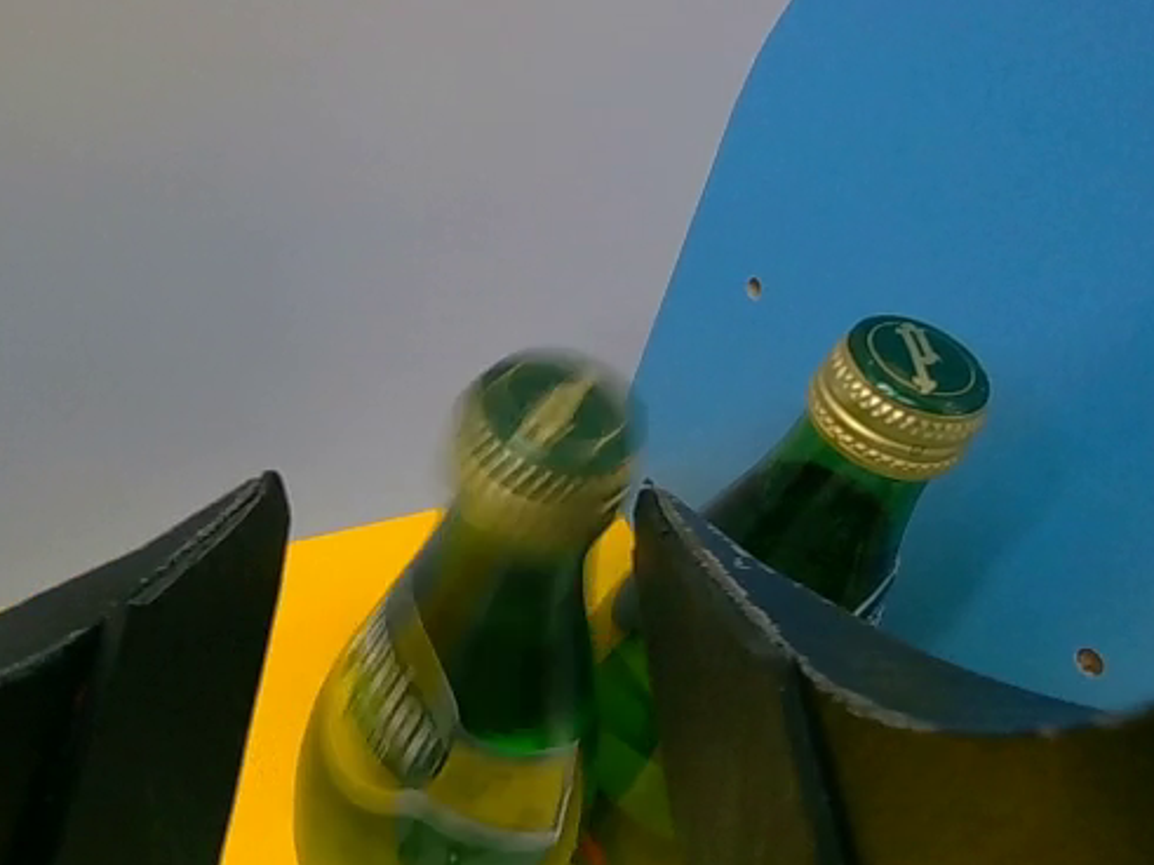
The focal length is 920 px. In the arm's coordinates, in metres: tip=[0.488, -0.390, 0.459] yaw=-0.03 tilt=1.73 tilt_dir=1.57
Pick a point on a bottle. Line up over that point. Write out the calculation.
Bottle: pixel (898, 400)
Going straight down, the gripper lands at: (458, 505)
Gap right in the image ≈ 0.069 m
Gap up in the image ≈ 0.013 m
Image right, in the arm's axes = (cos(yaw), sin(yaw)) = (cos(-0.03), sin(-0.03)) = (1.000, -0.030)
Image up, in the arm's axes = (-sin(yaw), cos(yaw)) = (0.030, 1.000)
Move = gap right × image right + gap up × image up = 0.069 × (1.000, -0.030) + 0.013 × (0.030, 1.000) = (0.069, 0.011) m
New position = tip + move = (0.488, -0.390) + (0.069, 0.011) = (0.557, -0.379) m
Length of the move = √(0.069² + 0.011²) = 0.070 m
Lined up before moving (within 0.02 m)? 0.070 ≥ 0.02, so no
